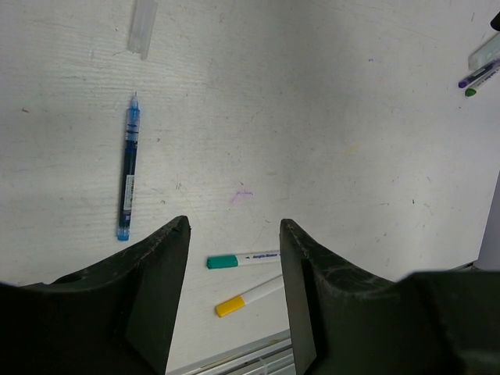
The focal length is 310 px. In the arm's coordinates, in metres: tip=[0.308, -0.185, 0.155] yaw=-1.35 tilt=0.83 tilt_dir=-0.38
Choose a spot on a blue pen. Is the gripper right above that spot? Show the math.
Blue pen: at (134, 113)
Going straight down, the gripper lands at: (154, 177)
Offset right in the image ≈ -0.013 m
Offset up in the image ≈ 0.054 m
Image right, in the arm's axes = (cos(yaw), sin(yaw)) = (cos(-1.35), sin(-1.35)) = (0.219, -0.976)
Image up, in the arm's axes = (-sin(yaw), cos(yaw)) = (0.976, 0.219)
Move = offset right × image right + offset up × image up = -0.013 × (0.219, -0.976) + 0.054 × (0.976, 0.219) = (0.050, 0.025) m
Target = tip + move = (0.308, -0.185) + (0.050, 0.025) = (0.358, -0.160) m
Distance to move = √(0.050² + 0.025²) = 0.056 m
Lined up (within 0.02 m)? 0.056 ≥ 0.02, so no
